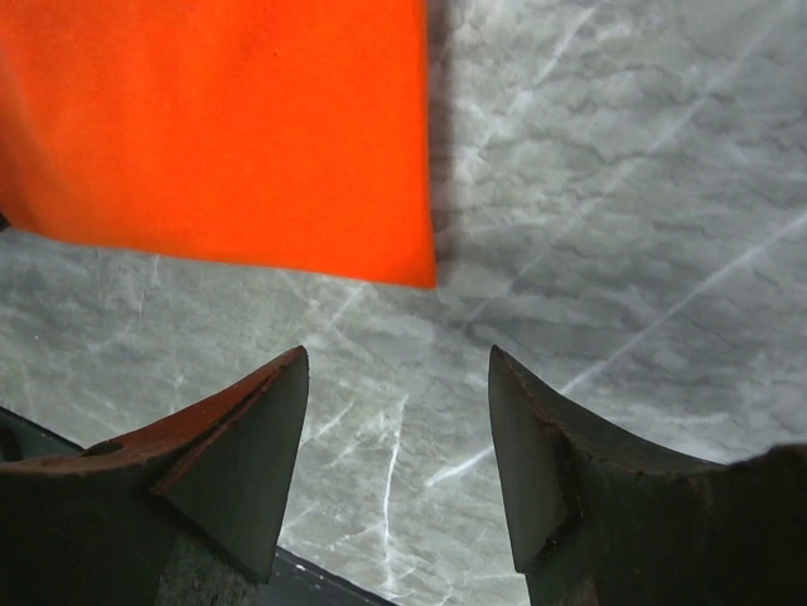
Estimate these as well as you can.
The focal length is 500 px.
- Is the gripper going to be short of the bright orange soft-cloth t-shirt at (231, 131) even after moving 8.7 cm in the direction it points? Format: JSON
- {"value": false}
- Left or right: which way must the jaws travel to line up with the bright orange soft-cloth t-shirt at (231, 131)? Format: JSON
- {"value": "left"}
